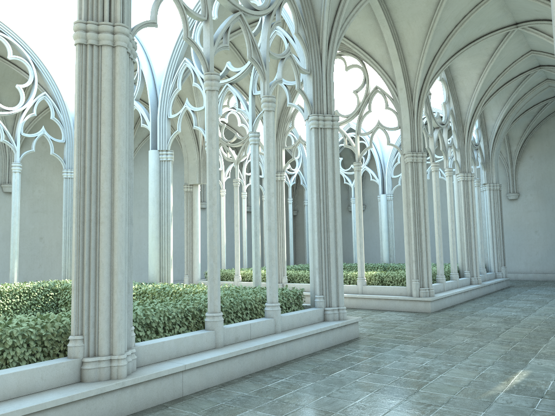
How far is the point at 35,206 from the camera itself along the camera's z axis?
17236 mm

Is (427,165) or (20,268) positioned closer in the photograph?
(20,268)

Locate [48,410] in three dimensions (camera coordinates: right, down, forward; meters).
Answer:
(-1.99, 1.76, 4.17)

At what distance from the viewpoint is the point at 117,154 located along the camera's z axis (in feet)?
16.5

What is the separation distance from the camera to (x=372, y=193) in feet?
89.1

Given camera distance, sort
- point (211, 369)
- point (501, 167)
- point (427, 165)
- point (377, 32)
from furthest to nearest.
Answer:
point (427, 165)
point (501, 167)
point (377, 32)
point (211, 369)

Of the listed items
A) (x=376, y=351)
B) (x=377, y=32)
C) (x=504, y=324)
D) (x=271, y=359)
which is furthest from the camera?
(x=377, y=32)

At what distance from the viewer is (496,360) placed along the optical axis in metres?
6.77

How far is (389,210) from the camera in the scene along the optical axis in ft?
72.1

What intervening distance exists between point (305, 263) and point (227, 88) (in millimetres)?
14624

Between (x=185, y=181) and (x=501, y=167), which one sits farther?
(x=501, y=167)

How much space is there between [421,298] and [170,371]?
27.1 feet

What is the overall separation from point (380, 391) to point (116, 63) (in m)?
4.63

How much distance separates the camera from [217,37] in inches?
270

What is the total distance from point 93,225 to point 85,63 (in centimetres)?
171

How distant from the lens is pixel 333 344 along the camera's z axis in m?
8.05

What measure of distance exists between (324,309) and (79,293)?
4670 millimetres

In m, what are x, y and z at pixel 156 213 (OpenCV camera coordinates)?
(-2.85, 0.13, 11.37)

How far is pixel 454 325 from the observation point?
9.82m

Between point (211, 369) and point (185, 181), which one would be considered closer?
point (211, 369)

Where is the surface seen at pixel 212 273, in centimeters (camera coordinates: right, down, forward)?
(-86, 87, 638)

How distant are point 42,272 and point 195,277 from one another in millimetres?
5510

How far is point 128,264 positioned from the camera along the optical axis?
5.24m
